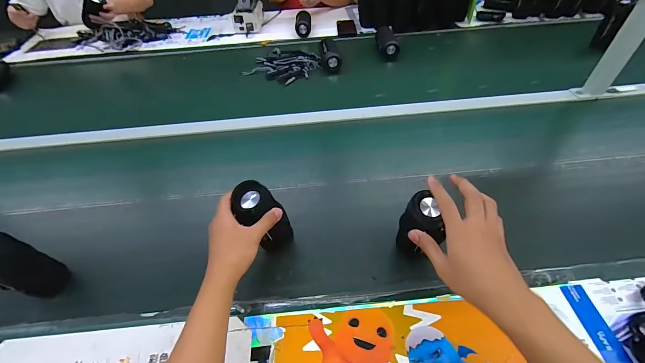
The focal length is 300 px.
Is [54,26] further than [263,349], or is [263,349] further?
[54,26]

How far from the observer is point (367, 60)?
111.9 cm

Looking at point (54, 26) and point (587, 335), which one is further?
point (54, 26)

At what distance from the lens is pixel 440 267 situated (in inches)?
15.66

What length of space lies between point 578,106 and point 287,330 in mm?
1016

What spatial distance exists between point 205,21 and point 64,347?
1.445 metres

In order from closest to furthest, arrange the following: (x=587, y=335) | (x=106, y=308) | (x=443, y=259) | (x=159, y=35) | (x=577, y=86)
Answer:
1. (x=443, y=259)
2. (x=587, y=335)
3. (x=106, y=308)
4. (x=577, y=86)
5. (x=159, y=35)

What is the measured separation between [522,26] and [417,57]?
0.492 m

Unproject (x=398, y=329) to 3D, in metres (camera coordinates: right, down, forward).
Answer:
(0.118, 0.231, 0.472)

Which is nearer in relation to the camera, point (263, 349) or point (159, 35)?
point (263, 349)

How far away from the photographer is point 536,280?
1.694 feet

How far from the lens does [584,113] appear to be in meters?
0.891

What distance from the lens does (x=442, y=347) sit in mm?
453

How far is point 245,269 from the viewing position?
1.411ft

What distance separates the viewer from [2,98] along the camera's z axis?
3.604 ft

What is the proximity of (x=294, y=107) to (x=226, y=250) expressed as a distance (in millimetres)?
706

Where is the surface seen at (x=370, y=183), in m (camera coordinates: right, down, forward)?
(0.113, 0.004, 0.709)

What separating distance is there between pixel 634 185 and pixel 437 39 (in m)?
0.781

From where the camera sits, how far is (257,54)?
1.129 m

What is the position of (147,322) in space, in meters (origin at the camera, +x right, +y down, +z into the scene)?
(-0.289, 0.233, 0.500)

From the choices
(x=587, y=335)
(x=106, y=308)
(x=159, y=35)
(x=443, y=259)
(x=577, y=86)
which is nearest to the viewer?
(x=443, y=259)

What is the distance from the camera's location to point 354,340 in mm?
463

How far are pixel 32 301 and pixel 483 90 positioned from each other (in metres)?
1.286
